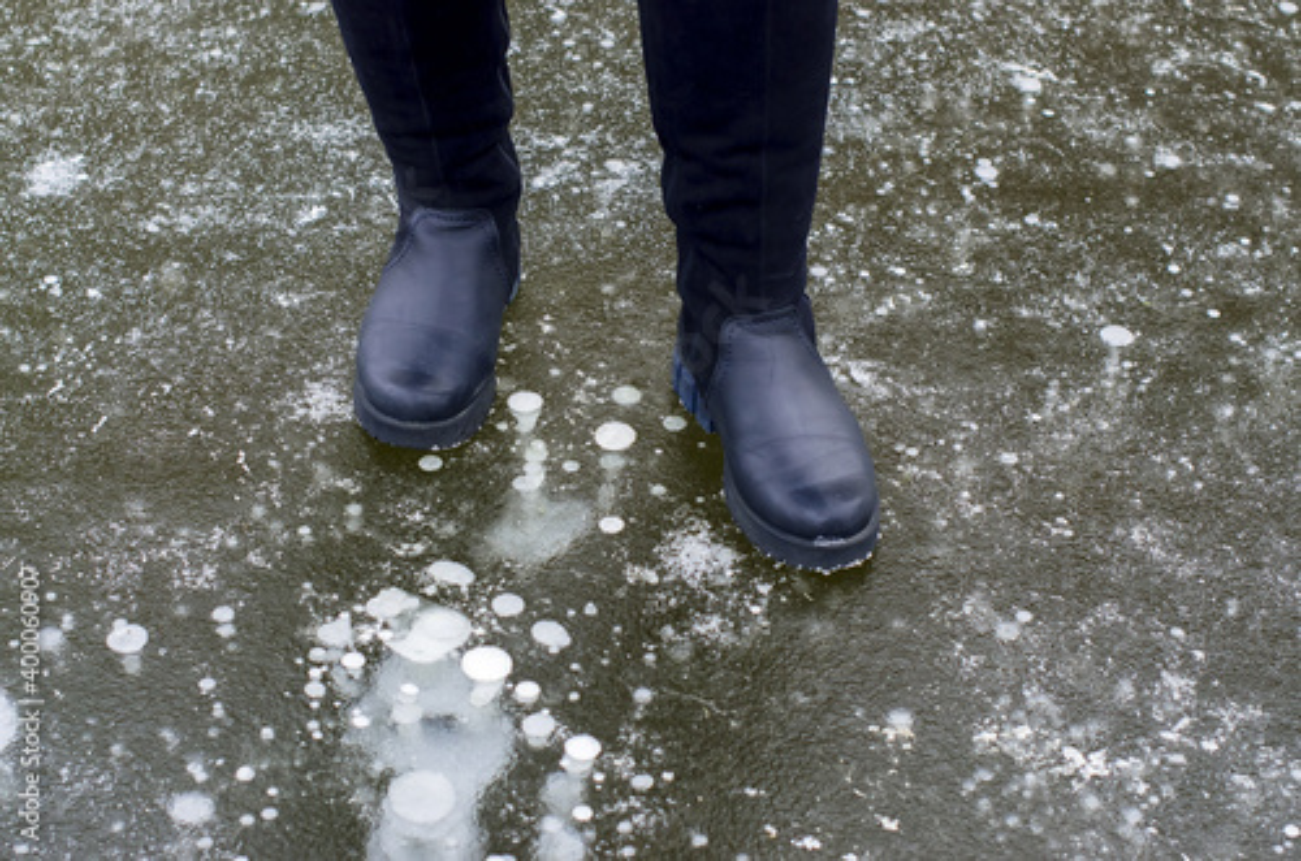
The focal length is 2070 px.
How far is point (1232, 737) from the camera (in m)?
1.324
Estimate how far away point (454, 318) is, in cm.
150.9
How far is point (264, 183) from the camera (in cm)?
175.5
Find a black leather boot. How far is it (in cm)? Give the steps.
Position in the image: (787, 440)
Endpoints: (732, 318), (839, 565)
Apparent size = sqrt((839 - 732)^2 + (565 - 318)^2) = 269 px
Physical size ≈ 18.6 cm
Depth = focal length * physical size / apparent size = 2070 * 18.6 / 269 = 143.1 cm
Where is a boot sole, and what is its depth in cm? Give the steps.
Position in the image: (763, 529)
Endpoints: (675, 352), (836, 568)
Apparent size = sqrt((836 - 675)^2 + (568 - 352)^2) = 269 px
Physical size ≈ 18.4 cm
Depth = focal length * physical size / apparent size = 2070 * 18.4 / 269 = 141.6 cm
